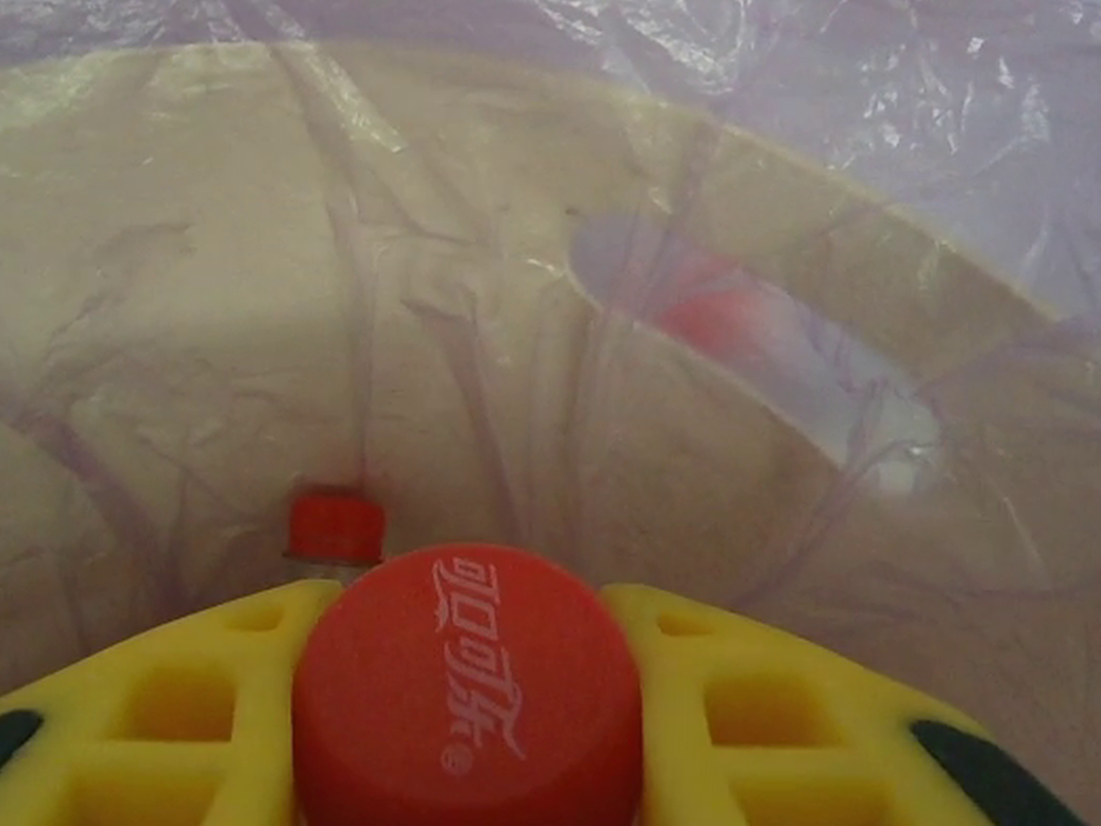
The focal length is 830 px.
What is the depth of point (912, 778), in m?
0.057
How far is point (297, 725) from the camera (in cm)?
6.6
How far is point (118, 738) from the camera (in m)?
0.064
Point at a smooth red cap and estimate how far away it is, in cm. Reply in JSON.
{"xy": [470, 690], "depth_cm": 6.7}
